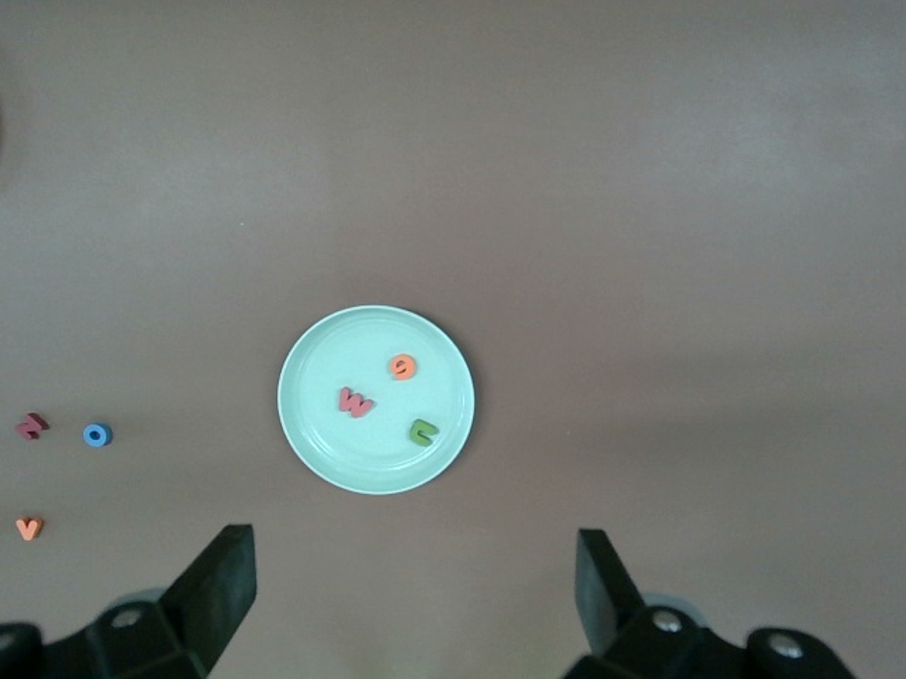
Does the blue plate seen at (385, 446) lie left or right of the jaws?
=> left
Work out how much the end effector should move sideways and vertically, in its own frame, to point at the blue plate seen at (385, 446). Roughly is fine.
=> left 2 inches / down 4 inches
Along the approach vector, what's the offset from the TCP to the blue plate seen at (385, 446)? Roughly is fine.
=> approximately 16 inches
